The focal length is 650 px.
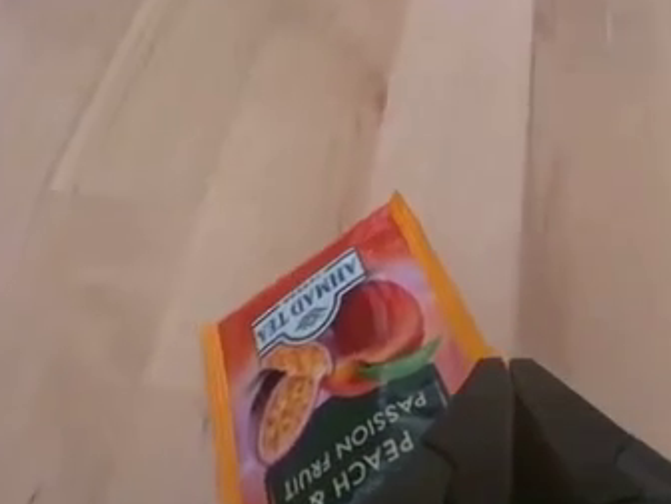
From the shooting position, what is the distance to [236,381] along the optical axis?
15.3cm

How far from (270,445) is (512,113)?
128mm

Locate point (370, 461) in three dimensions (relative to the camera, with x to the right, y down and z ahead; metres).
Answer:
(0.007, 0.039, 0.119)

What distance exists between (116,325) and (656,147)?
6.46 inches

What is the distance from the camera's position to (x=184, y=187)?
0.655ft

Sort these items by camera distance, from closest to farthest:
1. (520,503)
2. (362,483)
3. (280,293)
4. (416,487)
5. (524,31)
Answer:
(416,487) < (520,503) < (362,483) < (280,293) < (524,31)

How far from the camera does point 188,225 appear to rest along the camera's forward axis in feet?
0.631

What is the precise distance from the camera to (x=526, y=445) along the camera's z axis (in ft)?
0.261

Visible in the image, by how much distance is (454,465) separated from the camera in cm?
6.7

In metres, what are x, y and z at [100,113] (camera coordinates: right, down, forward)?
(-0.072, -0.043, 0.219)

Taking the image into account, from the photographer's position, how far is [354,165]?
19.8cm

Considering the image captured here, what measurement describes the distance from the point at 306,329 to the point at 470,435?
0.256 ft

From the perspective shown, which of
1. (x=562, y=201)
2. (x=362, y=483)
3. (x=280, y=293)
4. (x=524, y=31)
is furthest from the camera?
(x=524, y=31)

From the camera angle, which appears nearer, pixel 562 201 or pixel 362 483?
pixel 362 483

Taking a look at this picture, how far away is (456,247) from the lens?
17.9 cm

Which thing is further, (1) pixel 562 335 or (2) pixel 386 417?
(1) pixel 562 335

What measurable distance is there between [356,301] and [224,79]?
4.30 inches

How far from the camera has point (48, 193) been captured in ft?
0.668

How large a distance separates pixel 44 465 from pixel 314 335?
71 millimetres

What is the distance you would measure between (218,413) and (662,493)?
0.111 metres

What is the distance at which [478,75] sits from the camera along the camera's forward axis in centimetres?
21.3

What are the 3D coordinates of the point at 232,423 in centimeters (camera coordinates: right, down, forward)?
(-2.2, 3.8, 14.7)

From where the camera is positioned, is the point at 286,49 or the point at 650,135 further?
the point at 286,49
